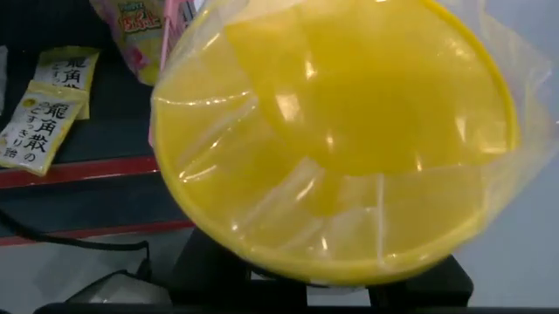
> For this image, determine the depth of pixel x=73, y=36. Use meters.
0.653 m
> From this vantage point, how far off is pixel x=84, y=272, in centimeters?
96.9 cm
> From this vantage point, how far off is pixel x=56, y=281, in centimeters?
95.9 cm
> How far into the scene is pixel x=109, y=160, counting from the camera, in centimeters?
59.4 cm
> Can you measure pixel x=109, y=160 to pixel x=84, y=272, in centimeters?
61.5 cm
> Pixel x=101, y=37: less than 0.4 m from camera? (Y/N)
N
